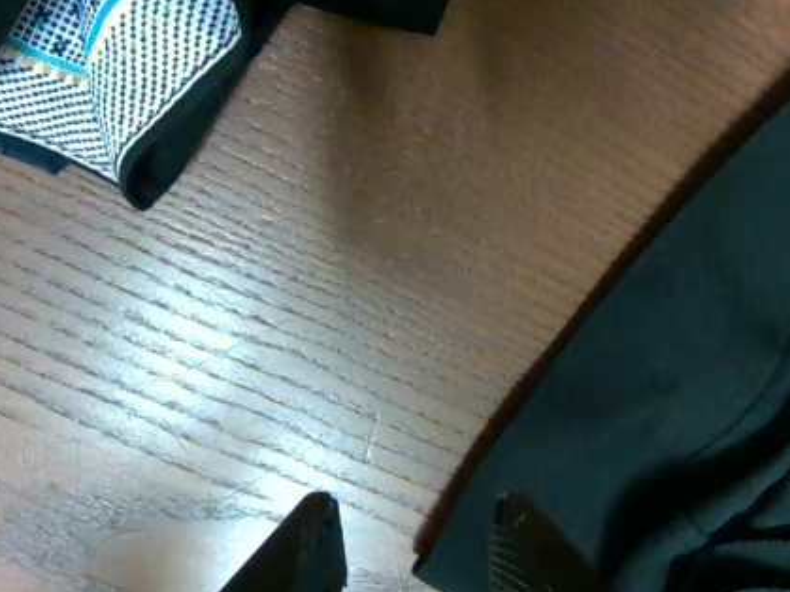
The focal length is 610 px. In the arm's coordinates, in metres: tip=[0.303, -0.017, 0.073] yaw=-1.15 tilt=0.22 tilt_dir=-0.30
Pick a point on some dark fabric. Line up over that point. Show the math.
Dark fabric: pixel (758, 440)
Going straight down, the gripper lands at: (371, 339)
Gap right in the picture ~ 0.120 m
Gap up in the picture ~ -0.034 m
Picture right, in the arm's axes = (cos(yaw), sin(yaw)) = (cos(-1.15), sin(-1.15)) = (0.408, -0.913)
Picture up, in the arm's axes = (-sin(yaw), cos(yaw)) = (0.913, 0.408)
Move = gap right * picture right + gap up * picture up = 0.120 * (0.408, -0.913) + (-0.034) * (0.913, 0.408) = (0.018, -0.123) m
Target = tip + move = (0.303, -0.017) + (0.018, -0.123) = (0.321, -0.140) m
Distance to move = sqrt(0.018**2 + (-0.123)**2) = 0.124 m
Already lined up (within 0.02 m)? 0.124 >= 0.02, so no
